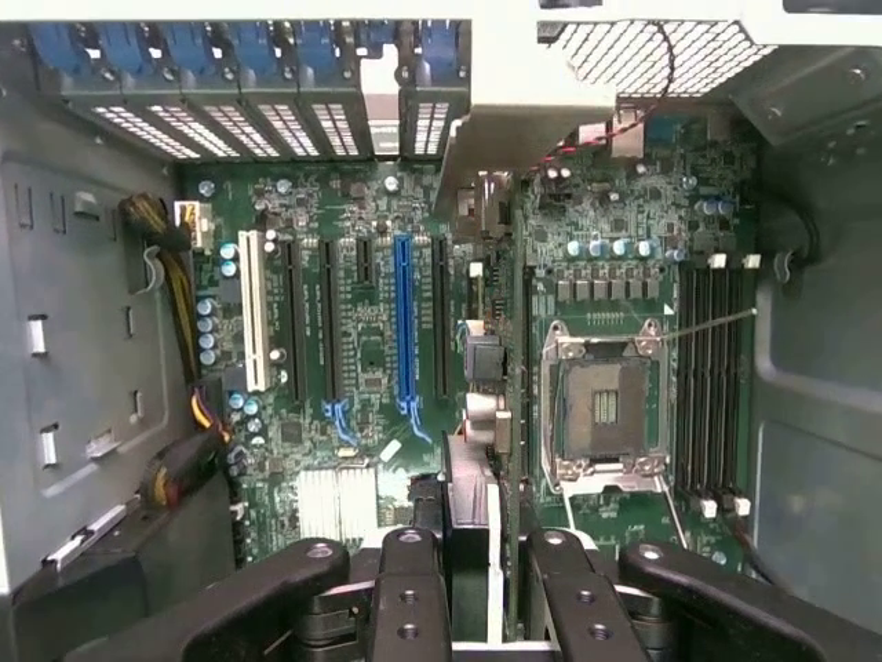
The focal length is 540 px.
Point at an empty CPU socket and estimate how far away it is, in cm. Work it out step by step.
Location: (602, 407)
Edges: (605, 356), (605, 458)
Apparent span = 458 − 356 = 102 px
True span ≈ 6.0 cm
Distance from the camera = focal length × true span ÷ apparent span = 540 × 6.0 ÷ 102 = 31.8 cm
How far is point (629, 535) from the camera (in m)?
0.33
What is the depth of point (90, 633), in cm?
18.3
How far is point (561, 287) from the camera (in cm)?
30.4
